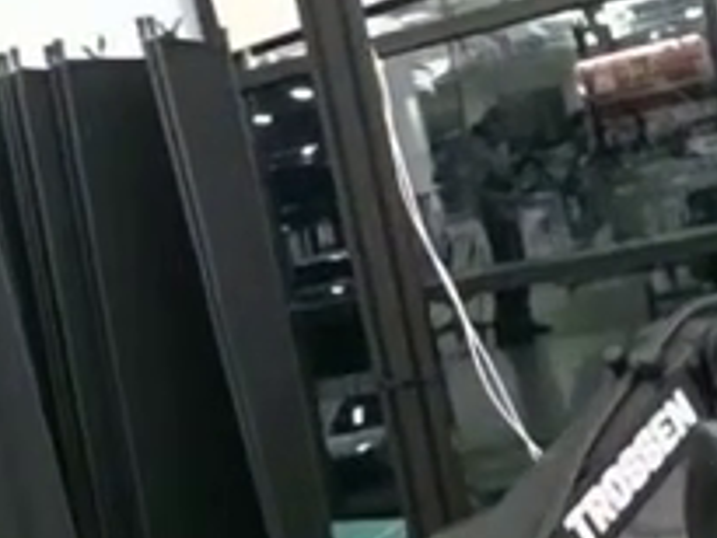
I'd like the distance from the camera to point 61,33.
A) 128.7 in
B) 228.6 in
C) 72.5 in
A) 128.7 in
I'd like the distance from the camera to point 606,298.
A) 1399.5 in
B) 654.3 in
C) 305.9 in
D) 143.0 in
D) 143.0 in
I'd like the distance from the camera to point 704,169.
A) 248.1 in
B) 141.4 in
B) 141.4 in
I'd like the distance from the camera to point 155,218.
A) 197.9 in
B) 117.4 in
B) 117.4 in
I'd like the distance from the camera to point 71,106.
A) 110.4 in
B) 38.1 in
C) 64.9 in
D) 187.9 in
A) 110.4 in
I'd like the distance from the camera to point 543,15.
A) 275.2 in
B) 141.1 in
B) 141.1 in
